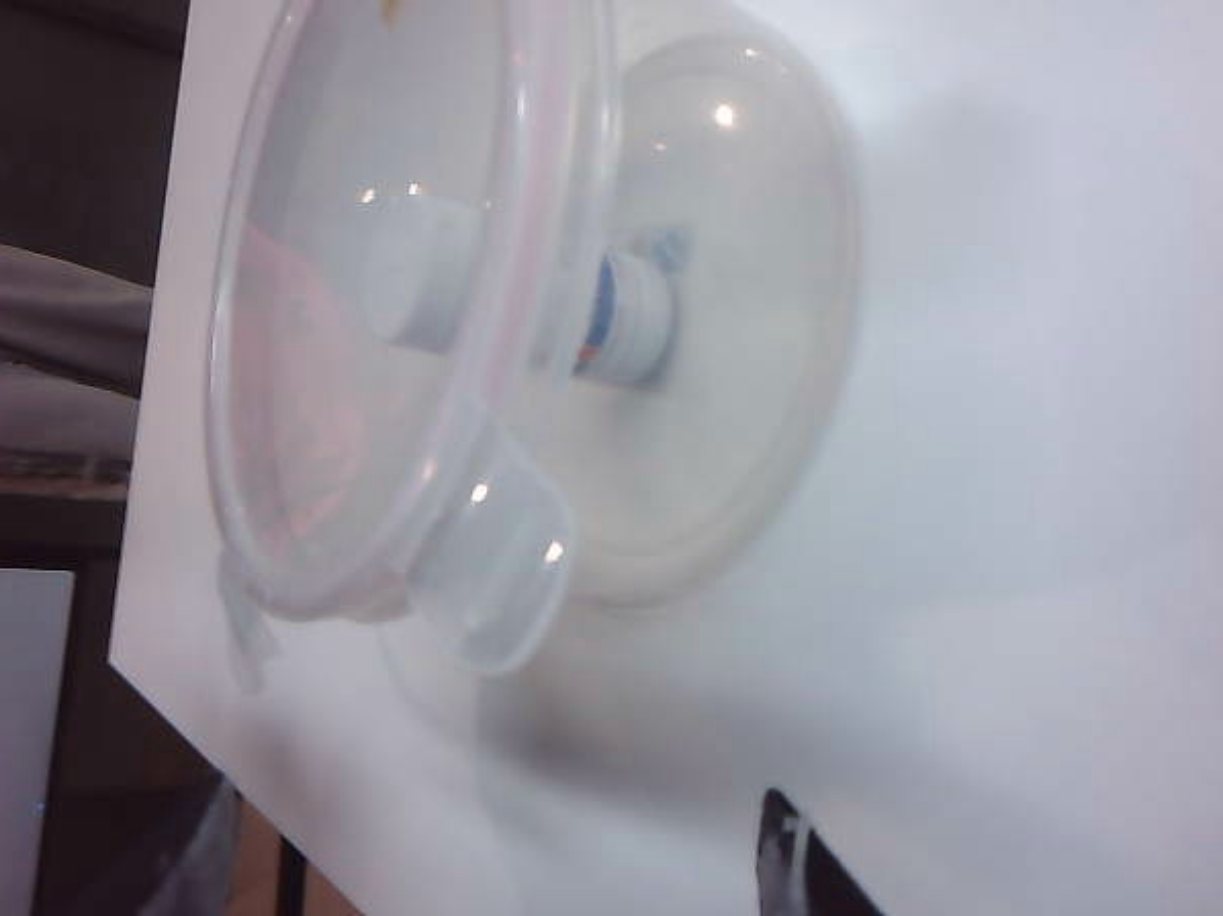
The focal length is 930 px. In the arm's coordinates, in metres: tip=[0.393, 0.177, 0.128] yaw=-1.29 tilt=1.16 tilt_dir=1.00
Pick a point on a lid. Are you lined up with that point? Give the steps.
Lid: at (426, 174)
Spot straight below the gripper: (1019, 742)
Error right in the image ≈ -0.083 m
Error up in the image ≈ 0.109 m
Image right, in the arm's axes = (cos(yaw), sin(yaw)) = (cos(-1.29), sin(-1.29)) = (0.277, -0.961)
Image up, in the arm's axes = (-sin(yaw), cos(yaw)) = (0.961, 0.277)
Move = error right × image right + error up × image up = -0.083 × (0.277, -0.961) + 0.109 × (0.961, 0.277) = (0.082, 0.110) m
New position = tip + move = (0.393, 0.177) + (0.082, 0.110) = (0.475, 0.287) m
Length of the move = √(0.082² + 0.110²) = 0.137 m
Lined up (within 0.02 m)? 0.137 ≥ 0.02, so no
